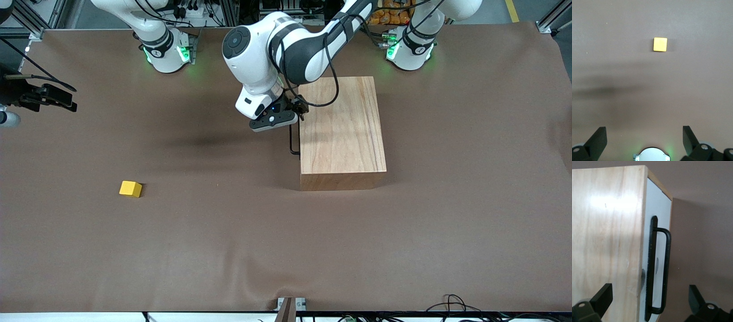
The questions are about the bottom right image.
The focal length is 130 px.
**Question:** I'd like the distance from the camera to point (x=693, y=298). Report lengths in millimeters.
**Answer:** The camera is 127 mm from point (x=693, y=298).

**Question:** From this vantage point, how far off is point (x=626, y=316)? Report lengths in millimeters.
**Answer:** Somewhere near 211 mm.

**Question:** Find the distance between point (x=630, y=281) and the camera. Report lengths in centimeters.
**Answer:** 20.1 cm, roughly.

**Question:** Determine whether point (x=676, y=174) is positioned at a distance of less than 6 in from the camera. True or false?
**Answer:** False.

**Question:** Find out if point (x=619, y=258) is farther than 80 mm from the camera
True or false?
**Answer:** True.

